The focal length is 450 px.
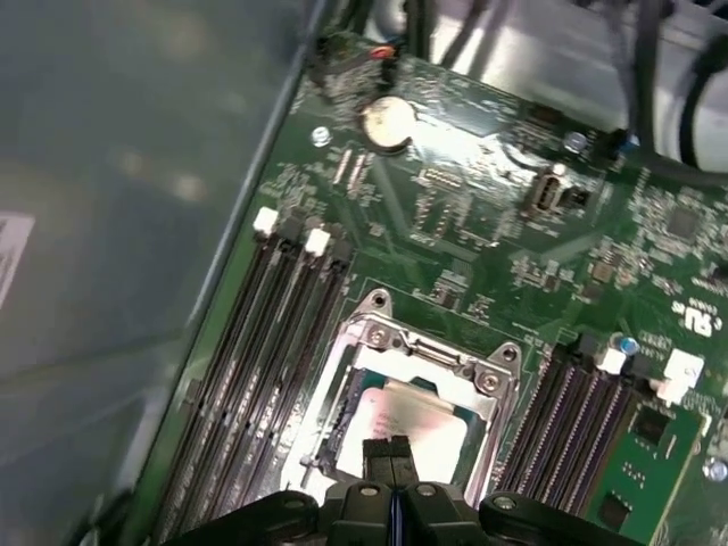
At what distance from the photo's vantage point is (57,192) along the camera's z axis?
0.272 ft

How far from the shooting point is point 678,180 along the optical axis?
6.64 inches

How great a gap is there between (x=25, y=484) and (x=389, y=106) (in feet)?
0.539

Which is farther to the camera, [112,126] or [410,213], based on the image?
[410,213]

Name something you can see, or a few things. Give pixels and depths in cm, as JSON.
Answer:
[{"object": "thin metal cpu cover", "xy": [439, 350], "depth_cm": 17.4}]

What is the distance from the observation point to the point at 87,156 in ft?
0.285

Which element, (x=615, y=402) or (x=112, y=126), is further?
(x=615, y=402)

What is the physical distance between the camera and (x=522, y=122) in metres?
0.178

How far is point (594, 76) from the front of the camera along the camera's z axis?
191 mm

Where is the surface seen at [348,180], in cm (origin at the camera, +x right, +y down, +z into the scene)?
(-0.5, -3.9, 18.1)

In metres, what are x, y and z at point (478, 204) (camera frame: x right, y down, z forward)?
(0.046, -0.029, 0.179)

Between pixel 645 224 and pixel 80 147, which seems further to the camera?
pixel 645 224

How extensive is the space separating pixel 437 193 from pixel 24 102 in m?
0.138

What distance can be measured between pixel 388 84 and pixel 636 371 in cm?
14.2

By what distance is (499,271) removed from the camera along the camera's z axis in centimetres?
17.9

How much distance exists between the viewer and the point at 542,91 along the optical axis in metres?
0.192

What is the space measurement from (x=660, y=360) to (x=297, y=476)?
0.151m

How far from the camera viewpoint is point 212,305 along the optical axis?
181 millimetres
